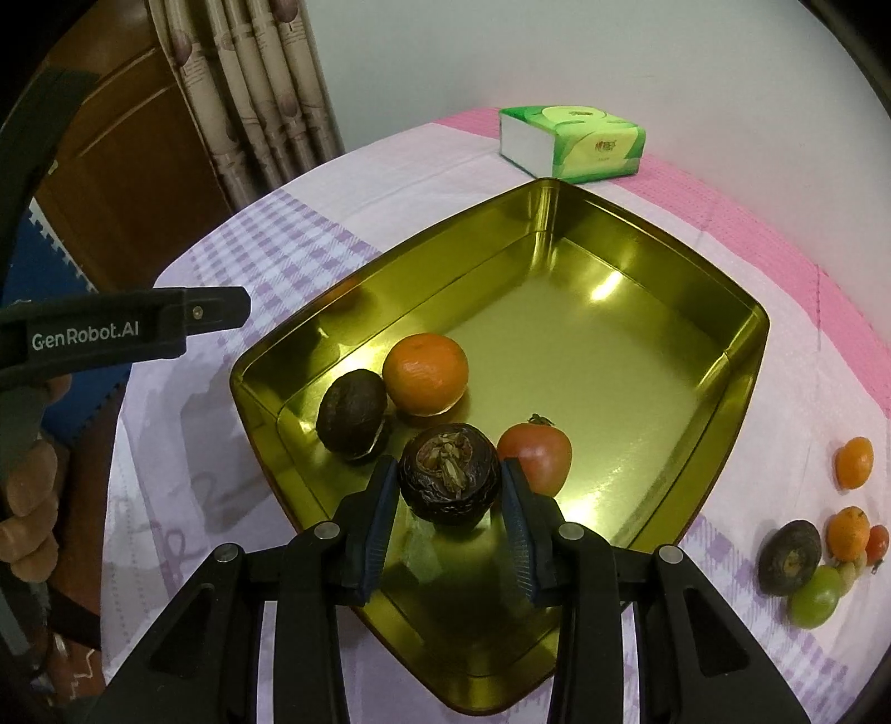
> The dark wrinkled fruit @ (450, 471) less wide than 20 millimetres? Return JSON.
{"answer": false}
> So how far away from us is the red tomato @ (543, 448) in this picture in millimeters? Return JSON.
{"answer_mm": 126}
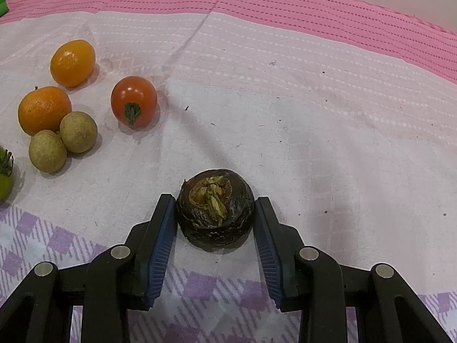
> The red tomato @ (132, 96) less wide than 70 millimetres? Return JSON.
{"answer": true}
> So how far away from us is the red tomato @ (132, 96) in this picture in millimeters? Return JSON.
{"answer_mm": 144}
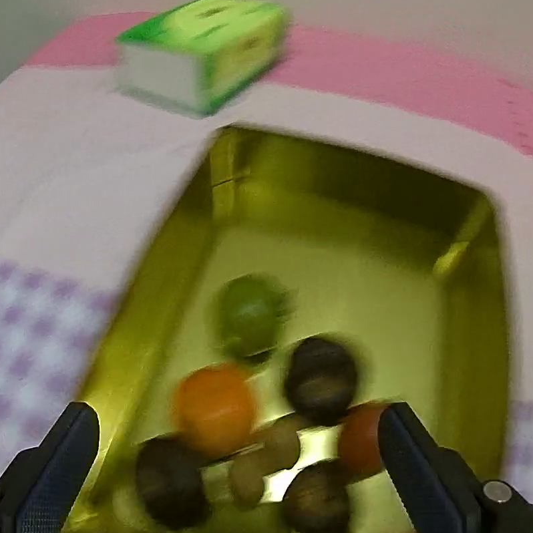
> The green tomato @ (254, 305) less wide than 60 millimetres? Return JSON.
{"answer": true}
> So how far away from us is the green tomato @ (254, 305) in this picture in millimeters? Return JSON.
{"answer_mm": 188}
